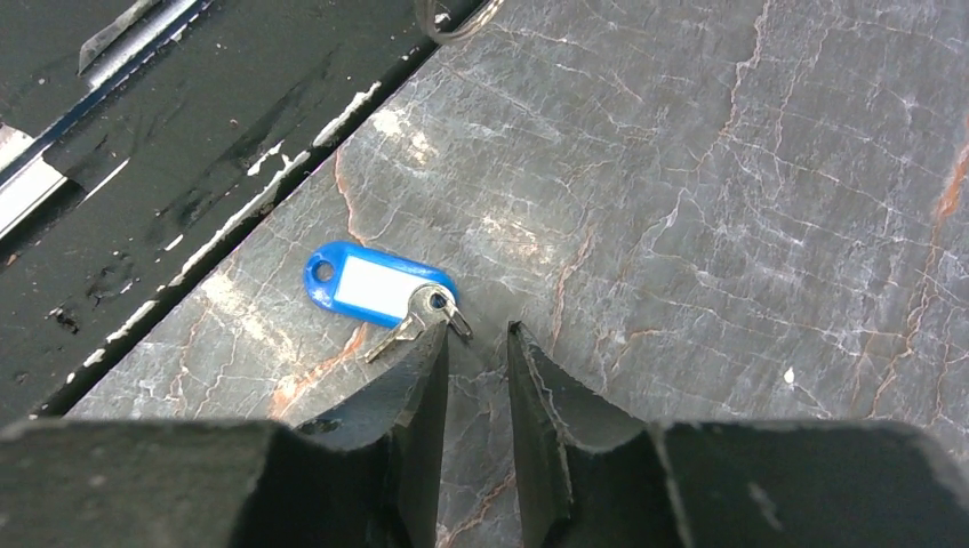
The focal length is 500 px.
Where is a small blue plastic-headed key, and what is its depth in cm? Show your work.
Pixel: (361, 282)
Edge pixels: (369, 321), (389, 255)
Apparent size = √((389 − 369)² + (321 − 255)²) = 69 px
Real size ≈ 2.1 cm
Distance = focal length × real size ÷ apparent size = 500 × 2.1 ÷ 69 = 15.2 cm
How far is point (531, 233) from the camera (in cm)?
16.1
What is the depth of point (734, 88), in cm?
17.0
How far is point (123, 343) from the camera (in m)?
0.15
